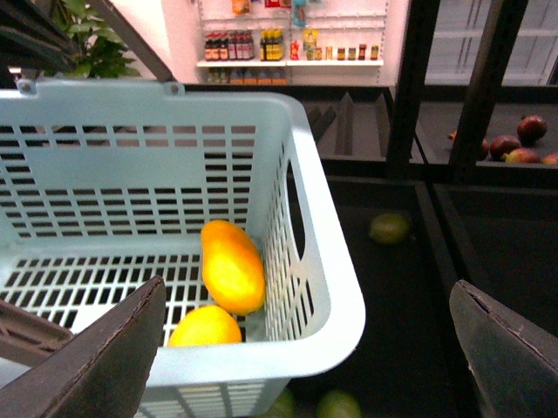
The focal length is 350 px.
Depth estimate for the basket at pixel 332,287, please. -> 18.0 cm
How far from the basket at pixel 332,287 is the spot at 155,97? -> 26.4 cm
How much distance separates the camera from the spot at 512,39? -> 62.3 cm
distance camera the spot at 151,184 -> 39.1 cm
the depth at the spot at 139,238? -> 43.7 cm
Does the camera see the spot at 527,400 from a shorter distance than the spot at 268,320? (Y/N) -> Y
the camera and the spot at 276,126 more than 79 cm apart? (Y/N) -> N
